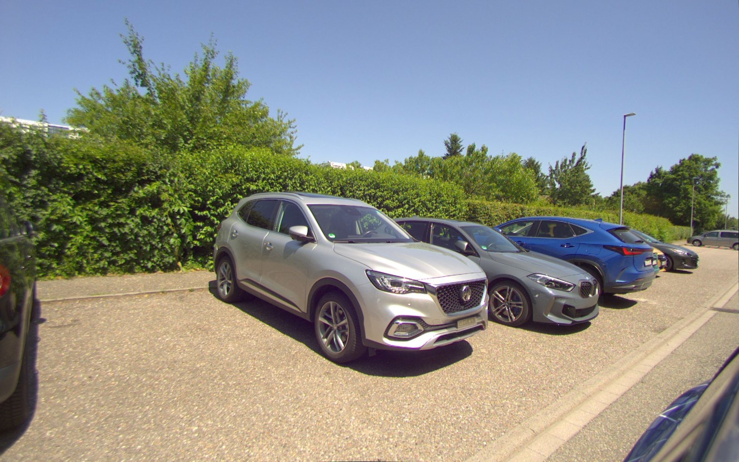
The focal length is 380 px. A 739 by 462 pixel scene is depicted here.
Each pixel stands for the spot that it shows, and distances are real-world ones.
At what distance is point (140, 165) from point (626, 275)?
9274 millimetres

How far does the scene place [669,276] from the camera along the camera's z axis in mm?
12142

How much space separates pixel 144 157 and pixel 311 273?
5007 millimetres

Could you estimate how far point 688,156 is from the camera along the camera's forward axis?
6897cm

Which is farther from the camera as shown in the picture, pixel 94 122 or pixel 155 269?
pixel 94 122

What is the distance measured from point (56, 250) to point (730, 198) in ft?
290

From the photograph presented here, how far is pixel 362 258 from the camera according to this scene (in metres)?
3.66

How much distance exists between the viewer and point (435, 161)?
1881 cm

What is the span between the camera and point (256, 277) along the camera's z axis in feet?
16.5

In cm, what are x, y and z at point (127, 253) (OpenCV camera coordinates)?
(-435, 48, 702)

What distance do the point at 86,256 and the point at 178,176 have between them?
2.05 metres

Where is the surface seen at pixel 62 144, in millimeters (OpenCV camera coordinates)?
(-5297, -1386, 6700)

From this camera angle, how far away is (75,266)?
6535 millimetres

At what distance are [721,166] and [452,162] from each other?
256 ft

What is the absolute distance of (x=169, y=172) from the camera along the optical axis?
7351 millimetres

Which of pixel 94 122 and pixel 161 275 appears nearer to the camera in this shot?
pixel 161 275

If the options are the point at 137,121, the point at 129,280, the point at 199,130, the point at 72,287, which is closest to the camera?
the point at 72,287

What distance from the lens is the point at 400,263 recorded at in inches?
138

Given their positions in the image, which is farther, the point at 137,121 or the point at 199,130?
the point at 199,130

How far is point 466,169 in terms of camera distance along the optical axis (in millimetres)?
18137

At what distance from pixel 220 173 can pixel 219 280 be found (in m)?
2.87

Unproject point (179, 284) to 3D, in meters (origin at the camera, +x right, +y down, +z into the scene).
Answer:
(-3.10, 0.94, 6.39)

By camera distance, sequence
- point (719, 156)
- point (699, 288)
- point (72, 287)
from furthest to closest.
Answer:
point (719, 156) > point (699, 288) > point (72, 287)
